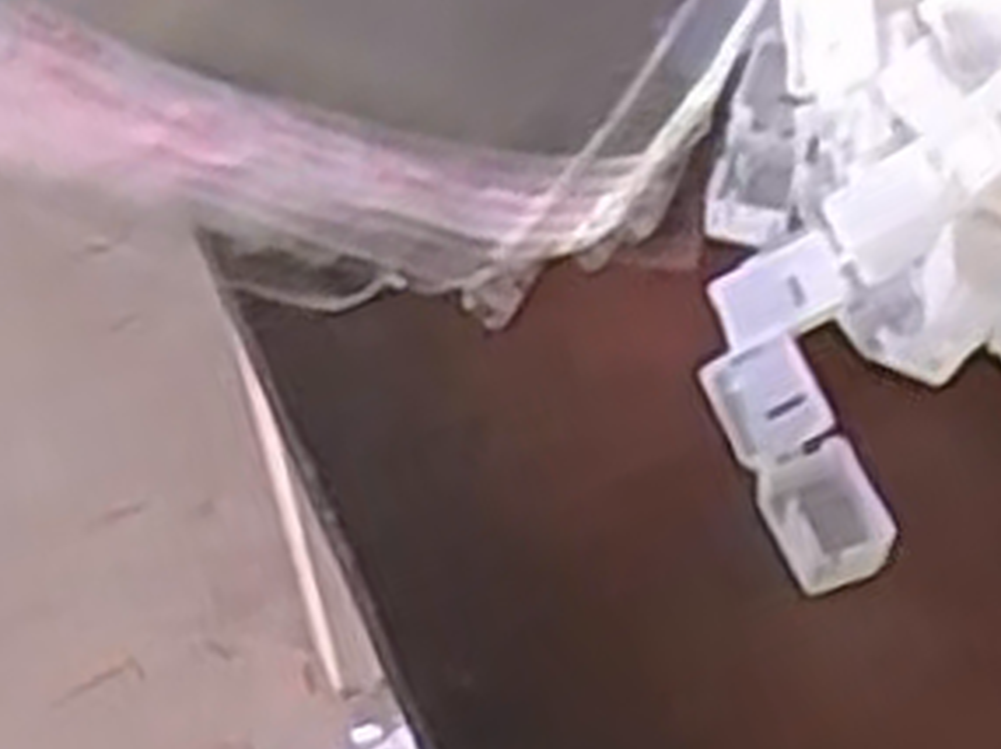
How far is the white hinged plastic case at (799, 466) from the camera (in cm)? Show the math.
Edges: (743, 351), (860, 584)
Real size ≈ 5.1 cm
Size in the image = sqrt((860 - 743)^2 + (584 - 351)^2) = 261 px
Focal length ≈ 2060 px
Depth = focal length * real size / size in the image = 2060 * 5.1 / 261 = 40.3 cm
